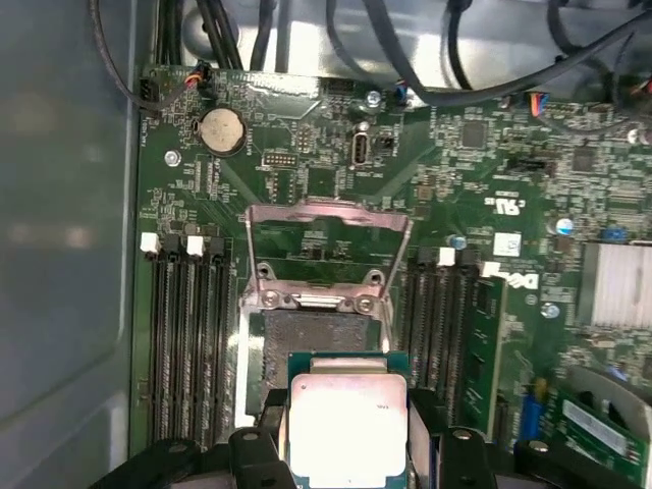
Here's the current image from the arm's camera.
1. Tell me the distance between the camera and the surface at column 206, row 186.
0.197 meters.
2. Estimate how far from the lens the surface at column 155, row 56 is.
0.202 meters.
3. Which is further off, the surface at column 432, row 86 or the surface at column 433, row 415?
The surface at column 432, row 86.
